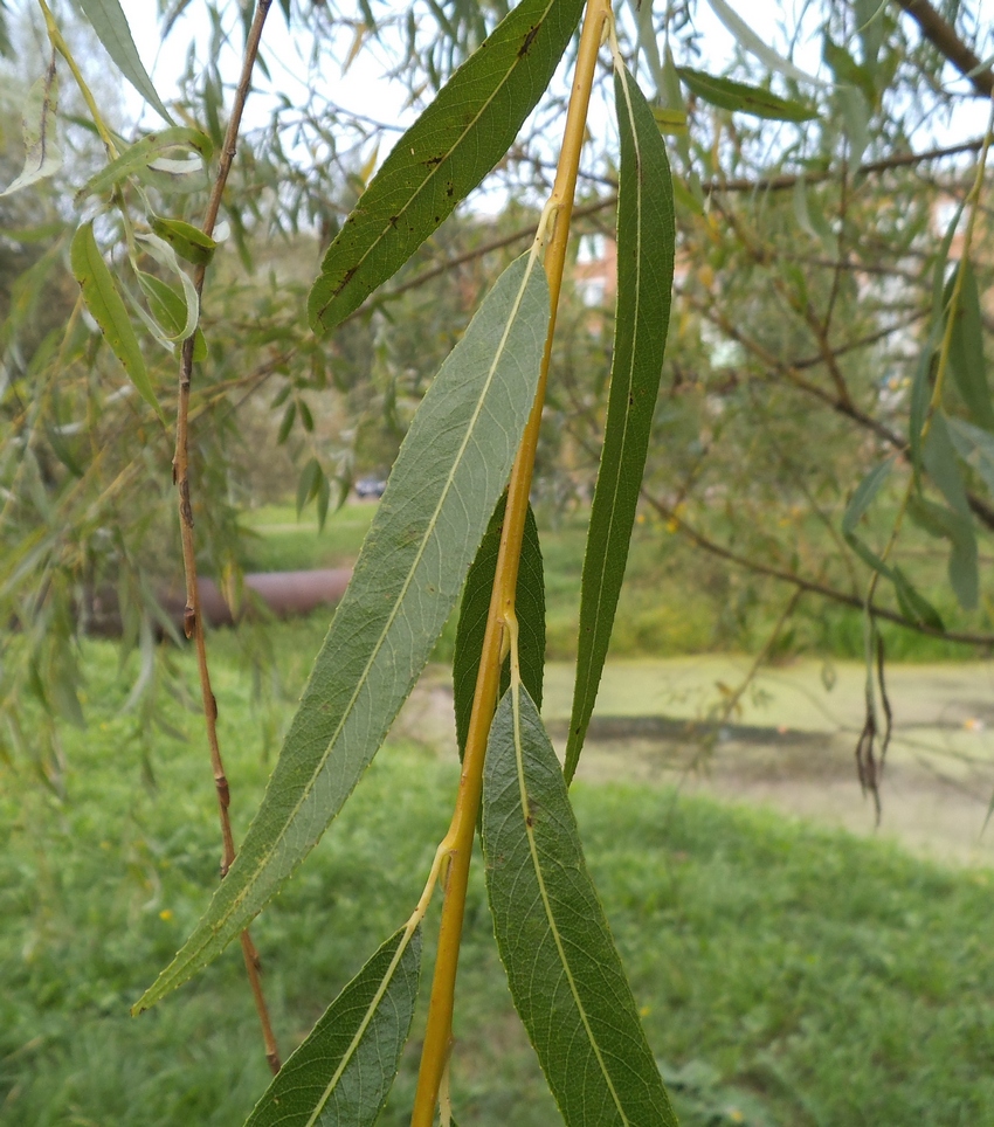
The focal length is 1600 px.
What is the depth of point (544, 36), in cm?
22.2
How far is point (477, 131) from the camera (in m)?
0.222
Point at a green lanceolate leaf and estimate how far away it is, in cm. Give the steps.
Pixel: (394, 600)
Endpoints: (149, 1003), (540, 267)
Apparent size = √((540 - 149)² + (1003 - 267)²) = 833 px
True size ≈ 11.0 cm
Distance from the camera = focal length · true size / apparent size = 1600 · 11.0 / 833 = 21.1 cm
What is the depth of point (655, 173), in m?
0.224
